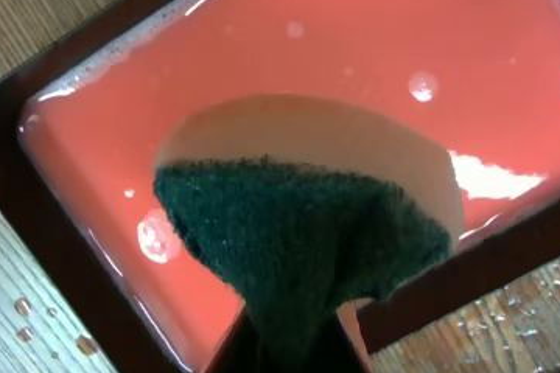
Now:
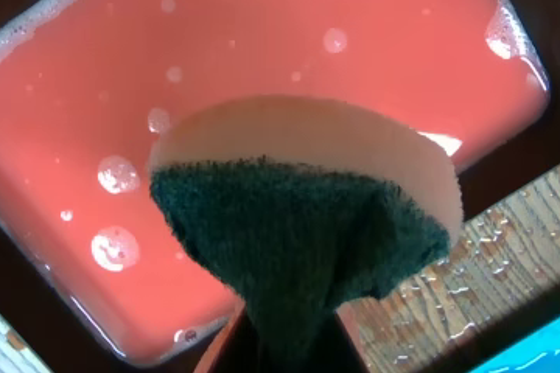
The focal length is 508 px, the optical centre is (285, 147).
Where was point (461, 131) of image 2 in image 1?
[539, 171]
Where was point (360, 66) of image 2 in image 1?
[440, 99]
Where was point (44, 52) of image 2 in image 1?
[136, 72]
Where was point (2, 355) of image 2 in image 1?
[72, 358]
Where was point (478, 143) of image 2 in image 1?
[557, 184]
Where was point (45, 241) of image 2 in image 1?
[120, 249]
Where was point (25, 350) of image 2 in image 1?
[95, 355]
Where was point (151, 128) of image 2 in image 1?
hidden
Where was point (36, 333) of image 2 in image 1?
[110, 341]
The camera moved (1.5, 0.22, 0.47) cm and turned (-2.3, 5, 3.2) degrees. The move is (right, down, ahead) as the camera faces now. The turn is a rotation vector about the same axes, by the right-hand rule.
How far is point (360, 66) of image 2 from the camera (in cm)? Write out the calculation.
Same point in image 1: (440, 99)
Lens distortion: small
With the camera's turn undone = (440, 99) rotated by (2.3, -5, -3.2) degrees = (390, 72)
Disparity in x = 390 - 360 = 30 px
Pixels from centre = 390 - 285 = 105 px
Depth = (focal length · move right - pixels from centre · move ahead) / disparity = (508 · 1.5 - 105 · 0.47) / 30 = (762 - 49.35) / 30 = 712.65 / 30 = 23.8 cm
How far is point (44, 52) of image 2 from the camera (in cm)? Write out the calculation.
Same point in image 1: (136, 72)
Lens distortion: small
With the camera's turn undone = (136, 72) rotated by (2.3, -5, -3.2) degrees = (81, 58)
Disparity in x = 81 - 44 = 37 px
Pixels from centre = 81 - 285 = -204 px
Depth = (focal length · move right - pixels from centre · move ahead) / disparity = (508 · 1.5 - (-204) · 0.47) / 37 = (762 - (-95.88)) / 37 = 857.88 / 37 = 23.2 cm
